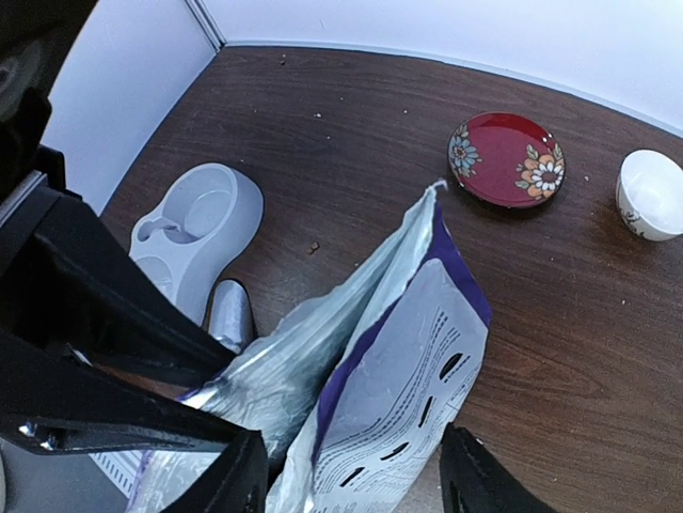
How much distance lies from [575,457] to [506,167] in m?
0.363

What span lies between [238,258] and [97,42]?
528 millimetres

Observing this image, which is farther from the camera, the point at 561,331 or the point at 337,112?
the point at 337,112

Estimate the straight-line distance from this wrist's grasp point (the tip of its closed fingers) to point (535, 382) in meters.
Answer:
0.327

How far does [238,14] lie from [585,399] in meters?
0.912

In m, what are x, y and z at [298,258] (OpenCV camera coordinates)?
(-0.062, 0.006, 0.460)

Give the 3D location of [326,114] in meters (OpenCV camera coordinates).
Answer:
(-0.033, -0.221, 0.549)

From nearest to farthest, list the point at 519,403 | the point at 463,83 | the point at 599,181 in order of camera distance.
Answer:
the point at 519,403 → the point at 599,181 → the point at 463,83

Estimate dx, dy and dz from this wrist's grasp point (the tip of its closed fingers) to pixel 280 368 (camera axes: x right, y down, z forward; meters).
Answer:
(-0.022, -0.020, 0.013)

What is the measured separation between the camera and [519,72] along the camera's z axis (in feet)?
1.654

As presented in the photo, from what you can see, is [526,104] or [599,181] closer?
[599,181]

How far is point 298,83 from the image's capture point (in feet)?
1.965

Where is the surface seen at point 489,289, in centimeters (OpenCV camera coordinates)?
(16.1, 4.0, 38.9)

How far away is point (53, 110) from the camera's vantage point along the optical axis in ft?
1.551

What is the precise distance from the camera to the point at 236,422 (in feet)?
0.322

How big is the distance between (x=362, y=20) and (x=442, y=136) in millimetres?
286

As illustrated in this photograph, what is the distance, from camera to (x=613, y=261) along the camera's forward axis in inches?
14.22

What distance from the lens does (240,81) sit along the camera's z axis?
64.7 cm

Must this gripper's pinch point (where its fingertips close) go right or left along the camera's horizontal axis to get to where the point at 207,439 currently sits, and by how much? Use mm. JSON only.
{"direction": "left", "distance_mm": 42}

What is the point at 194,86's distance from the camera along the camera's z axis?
27.01 inches

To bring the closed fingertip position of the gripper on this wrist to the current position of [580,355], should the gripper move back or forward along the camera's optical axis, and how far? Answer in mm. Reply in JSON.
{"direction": "forward", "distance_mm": 242}

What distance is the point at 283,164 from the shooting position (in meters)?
0.527

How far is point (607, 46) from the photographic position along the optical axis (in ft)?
1.234

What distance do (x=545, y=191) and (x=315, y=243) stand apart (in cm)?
30.1

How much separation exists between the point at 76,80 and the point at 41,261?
2.215 feet

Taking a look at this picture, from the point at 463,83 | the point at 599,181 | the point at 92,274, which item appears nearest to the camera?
the point at 92,274

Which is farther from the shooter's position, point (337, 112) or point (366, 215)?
point (337, 112)
